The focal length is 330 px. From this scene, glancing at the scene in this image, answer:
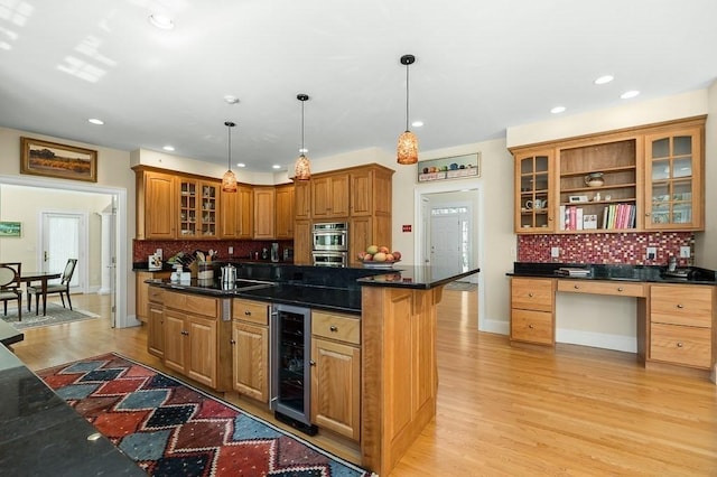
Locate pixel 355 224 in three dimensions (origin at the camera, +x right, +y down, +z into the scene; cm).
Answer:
(-4, -22, 515)

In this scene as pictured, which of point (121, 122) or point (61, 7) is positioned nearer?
point (61, 7)

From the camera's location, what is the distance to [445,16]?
2145mm

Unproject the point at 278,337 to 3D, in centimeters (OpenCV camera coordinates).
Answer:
(-55, 69, 231)

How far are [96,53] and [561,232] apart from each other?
478 cm

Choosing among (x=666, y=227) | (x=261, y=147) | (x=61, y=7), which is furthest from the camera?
(x=261, y=147)

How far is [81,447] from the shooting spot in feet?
2.02

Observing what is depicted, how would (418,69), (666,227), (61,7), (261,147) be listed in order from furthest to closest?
(261,147) > (666,227) > (418,69) > (61,7)

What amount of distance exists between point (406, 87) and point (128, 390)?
3.63 meters

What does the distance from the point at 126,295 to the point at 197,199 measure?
72.6 inches

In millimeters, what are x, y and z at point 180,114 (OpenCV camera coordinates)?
(-1994, -1390, 3756)

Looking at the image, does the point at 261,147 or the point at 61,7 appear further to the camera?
the point at 261,147

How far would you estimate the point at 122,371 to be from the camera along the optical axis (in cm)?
328

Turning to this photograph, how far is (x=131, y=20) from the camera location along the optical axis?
2.16 m

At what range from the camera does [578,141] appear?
12.6 ft

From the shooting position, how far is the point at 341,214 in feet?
17.3

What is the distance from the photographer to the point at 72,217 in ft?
26.7

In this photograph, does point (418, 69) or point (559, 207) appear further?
point (559, 207)

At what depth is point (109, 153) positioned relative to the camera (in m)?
5.03

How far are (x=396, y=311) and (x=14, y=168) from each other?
524 centimetres

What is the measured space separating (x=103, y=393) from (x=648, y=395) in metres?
4.49

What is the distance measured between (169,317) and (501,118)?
4.06 meters

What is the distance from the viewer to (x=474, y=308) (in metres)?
6.21
